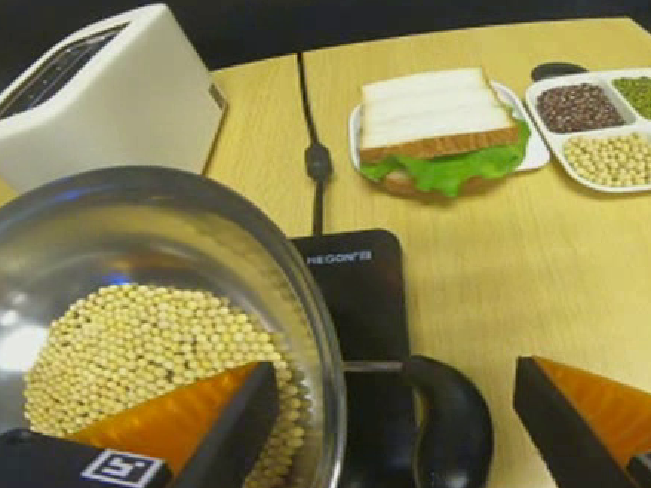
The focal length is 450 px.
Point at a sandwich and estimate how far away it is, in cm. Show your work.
Position in the image: (442, 137)
Endpoints: (356, 146), (524, 122)
Apparent size = √((524 − 356)² + (146 − 122)²) = 170 px
Physical size ≈ 10.7 cm
Distance from the camera = focal length × physical size / apparent size = 450 × 10.7 / 170 = 28.3 cm
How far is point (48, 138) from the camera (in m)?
0.203
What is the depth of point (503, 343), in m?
0.214
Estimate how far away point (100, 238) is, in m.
0.207
